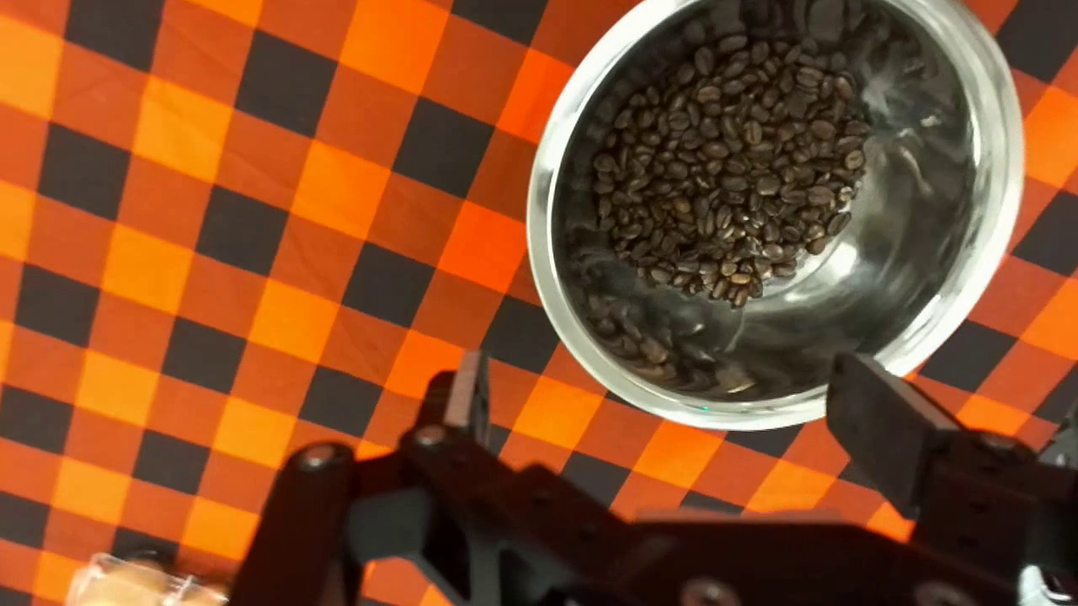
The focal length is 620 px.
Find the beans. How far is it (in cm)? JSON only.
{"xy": [732, 169], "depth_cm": 28.8}
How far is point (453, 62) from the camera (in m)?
0.30
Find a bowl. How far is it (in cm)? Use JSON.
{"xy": [913, 252], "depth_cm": 28.7}
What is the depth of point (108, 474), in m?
0.38
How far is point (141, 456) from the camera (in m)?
0.38
